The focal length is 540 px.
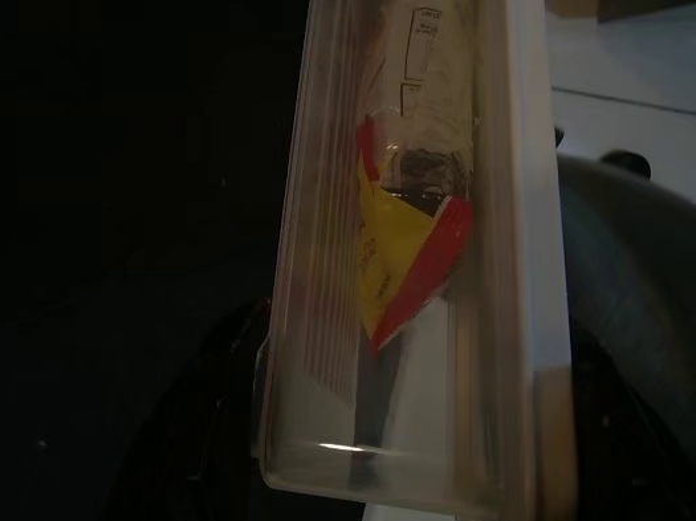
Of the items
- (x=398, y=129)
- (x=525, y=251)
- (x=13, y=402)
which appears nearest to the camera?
(x=525, y=251)

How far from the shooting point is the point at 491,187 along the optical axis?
0.372ft

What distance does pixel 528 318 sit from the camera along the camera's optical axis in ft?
0.295

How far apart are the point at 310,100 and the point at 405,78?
2.5 cm

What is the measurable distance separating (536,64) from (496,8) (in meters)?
0.019

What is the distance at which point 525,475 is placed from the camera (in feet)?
0.265

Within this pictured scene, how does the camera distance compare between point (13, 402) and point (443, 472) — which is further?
point (13, 402)

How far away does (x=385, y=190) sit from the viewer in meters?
0.130

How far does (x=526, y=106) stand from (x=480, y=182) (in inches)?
0.86

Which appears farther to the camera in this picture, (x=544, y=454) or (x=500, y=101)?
(x=500, y=101)

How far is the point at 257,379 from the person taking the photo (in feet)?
0.324

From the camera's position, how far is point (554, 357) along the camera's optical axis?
0.087m

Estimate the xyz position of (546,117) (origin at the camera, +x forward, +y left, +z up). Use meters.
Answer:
(0.110, -0.042, 0.030)

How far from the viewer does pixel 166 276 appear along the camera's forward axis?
336 millimetres

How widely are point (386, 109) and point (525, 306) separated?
0.223 feet

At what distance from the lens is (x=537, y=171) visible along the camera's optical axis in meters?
0.104

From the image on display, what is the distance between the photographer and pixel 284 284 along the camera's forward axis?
0.384ft

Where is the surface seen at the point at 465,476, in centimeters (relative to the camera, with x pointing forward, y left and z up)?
(10.9, -2.5, -4.5)

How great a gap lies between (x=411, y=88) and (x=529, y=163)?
46mm

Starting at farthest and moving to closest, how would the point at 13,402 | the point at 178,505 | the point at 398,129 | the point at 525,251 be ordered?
the point at 13,402
the point at 398,129
the point at 525,251
the point at 178,505

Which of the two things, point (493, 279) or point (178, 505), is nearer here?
point (178, 505)

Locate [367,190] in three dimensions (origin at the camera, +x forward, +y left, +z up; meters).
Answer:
(0.133, -0.005, 0.017)

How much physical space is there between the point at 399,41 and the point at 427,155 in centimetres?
3.4
